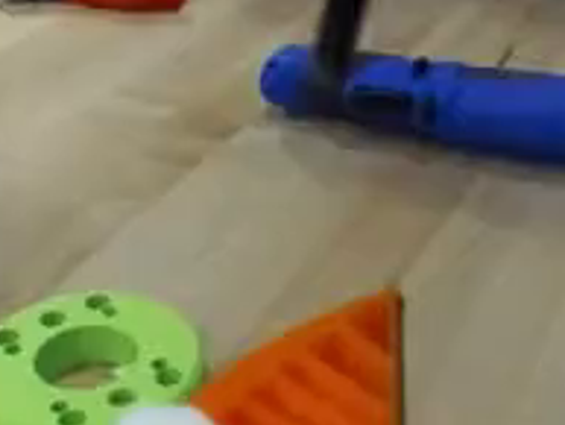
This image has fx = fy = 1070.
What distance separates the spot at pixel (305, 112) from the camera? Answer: 24.0 in.
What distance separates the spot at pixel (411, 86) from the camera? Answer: 22.6 in.
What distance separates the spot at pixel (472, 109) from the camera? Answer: 22.0 in.
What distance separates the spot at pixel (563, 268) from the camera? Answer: 19.3 in.
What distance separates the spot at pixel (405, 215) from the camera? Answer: 20.8 in.
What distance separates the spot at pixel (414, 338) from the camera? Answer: 17.6 in.
